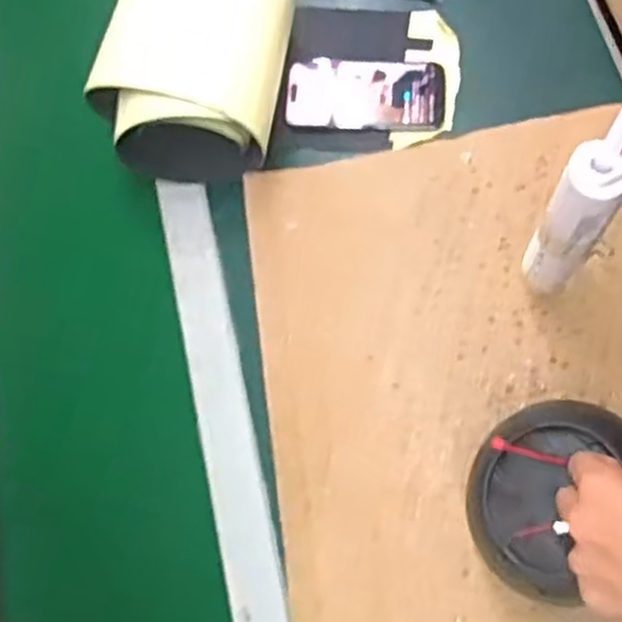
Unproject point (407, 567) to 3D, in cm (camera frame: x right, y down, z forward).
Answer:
(7.5, 19.1, 59.4)

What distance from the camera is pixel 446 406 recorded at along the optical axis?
2.038 ft

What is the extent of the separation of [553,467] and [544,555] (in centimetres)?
5.5

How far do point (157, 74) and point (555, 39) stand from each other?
35.6cm

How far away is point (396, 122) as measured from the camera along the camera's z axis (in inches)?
27.72

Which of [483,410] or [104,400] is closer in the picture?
[483,410]

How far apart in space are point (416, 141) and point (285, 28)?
15.4cm

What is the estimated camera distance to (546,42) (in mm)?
697

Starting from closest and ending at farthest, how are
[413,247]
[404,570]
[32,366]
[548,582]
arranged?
1. [548,582]
2. [404,570]
3. [413,247]
4. [32,366]

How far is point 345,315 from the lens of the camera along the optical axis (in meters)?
0.66

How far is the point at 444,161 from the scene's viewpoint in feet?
2.25

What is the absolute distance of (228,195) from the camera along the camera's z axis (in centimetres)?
72.1

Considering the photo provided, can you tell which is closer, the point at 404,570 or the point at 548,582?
the point at 548,582

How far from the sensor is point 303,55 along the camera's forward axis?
75.8 cm

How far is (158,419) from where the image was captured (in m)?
0.97

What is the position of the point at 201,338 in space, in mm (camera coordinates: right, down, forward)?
(-86, 22, 688)

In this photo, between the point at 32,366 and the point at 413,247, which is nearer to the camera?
the point at 413,247

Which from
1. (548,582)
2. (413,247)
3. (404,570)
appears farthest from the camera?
(413,247)

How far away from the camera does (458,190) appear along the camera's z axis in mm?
676

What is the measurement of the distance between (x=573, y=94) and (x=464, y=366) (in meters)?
0.27

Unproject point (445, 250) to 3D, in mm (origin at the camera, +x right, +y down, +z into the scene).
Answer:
(117, -52, 667)

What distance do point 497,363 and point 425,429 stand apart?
7.9 cm

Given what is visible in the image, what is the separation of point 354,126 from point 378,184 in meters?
0.06
